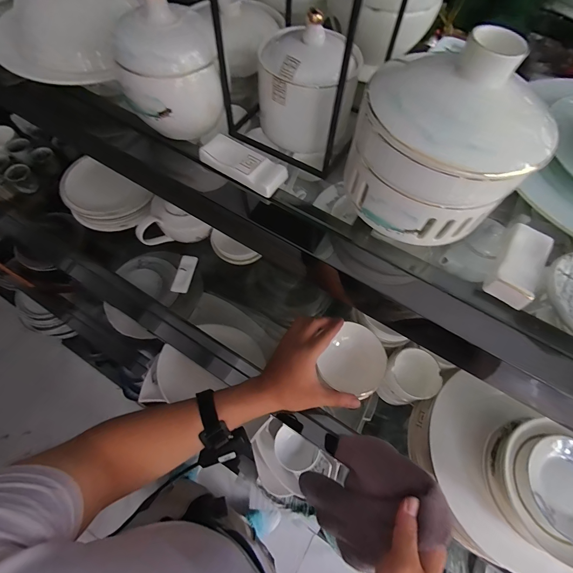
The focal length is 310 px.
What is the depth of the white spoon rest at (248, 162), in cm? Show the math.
Edges: (206, 143), (281, 185)
True size ≈ 8.5 cm
Size in the image = √((281 - 206)² + (185 - 143)²) = 86 px
Distance = focal length · true size / size in the image = 310 · 8.5 / 86 = 30.6 cm
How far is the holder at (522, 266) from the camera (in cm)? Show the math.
Edges: (534, 229), (503, 302)
True size ≈ 6.8 cm
Size in the image = √((534 - 503)² + (302 - 229)²) = 79 px
Distance = focal length · true size / size in the image = 310 · 6.8 / 79 = 26.7 cm
